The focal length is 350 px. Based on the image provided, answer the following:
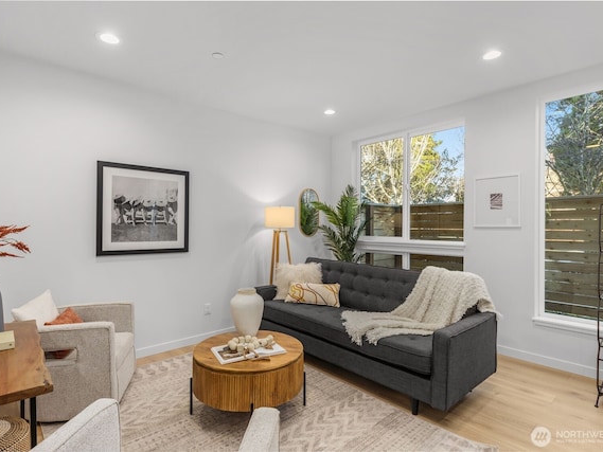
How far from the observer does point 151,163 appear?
11.2 feet

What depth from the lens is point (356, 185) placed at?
496cm

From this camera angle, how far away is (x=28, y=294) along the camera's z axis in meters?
2.71

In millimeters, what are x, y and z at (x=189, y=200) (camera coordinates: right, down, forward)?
(-1182, -267, 3664)

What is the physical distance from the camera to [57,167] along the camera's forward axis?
9.38ft

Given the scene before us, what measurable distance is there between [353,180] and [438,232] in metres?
1.38

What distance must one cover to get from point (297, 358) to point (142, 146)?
2460 millimetres

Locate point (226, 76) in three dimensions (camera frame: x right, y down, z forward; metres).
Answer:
(-0.66, -1.31, 3.07)

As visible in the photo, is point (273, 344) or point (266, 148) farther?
point (266, 148)

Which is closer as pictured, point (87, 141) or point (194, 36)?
point (194, 36)

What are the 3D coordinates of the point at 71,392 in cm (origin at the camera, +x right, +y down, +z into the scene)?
(-144, 104, 215)

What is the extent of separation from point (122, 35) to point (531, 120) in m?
3.49

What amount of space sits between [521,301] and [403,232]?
58.4 inches

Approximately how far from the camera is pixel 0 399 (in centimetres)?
101

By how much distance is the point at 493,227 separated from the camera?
140 inches

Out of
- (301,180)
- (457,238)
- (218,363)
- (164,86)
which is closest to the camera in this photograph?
(218,363)

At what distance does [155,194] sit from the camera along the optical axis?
3.40 meters

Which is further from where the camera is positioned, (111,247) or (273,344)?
(111,247)

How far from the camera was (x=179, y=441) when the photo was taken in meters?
2.03

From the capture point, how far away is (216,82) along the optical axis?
3184 mm

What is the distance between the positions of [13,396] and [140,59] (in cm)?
254

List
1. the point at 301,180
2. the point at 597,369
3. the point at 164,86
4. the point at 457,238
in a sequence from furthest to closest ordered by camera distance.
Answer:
the point at 301,180
the point at 457,238
the point at 164,86
the point at 597,369

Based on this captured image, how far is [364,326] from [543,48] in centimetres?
246
